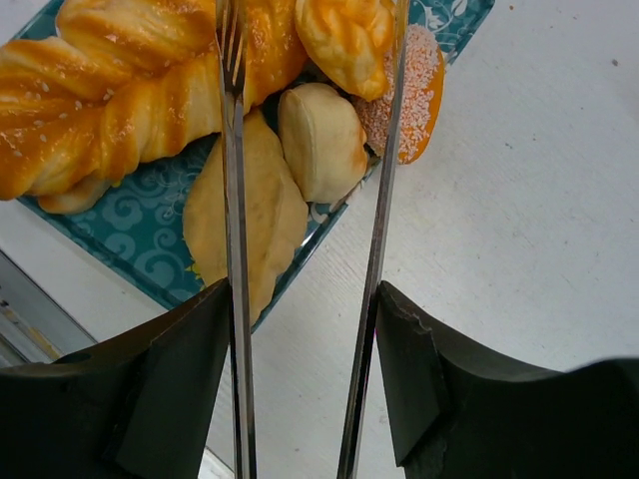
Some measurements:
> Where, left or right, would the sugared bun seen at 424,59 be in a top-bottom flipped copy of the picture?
right
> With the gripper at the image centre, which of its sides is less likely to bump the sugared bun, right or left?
left
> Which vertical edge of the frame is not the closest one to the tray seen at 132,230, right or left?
right
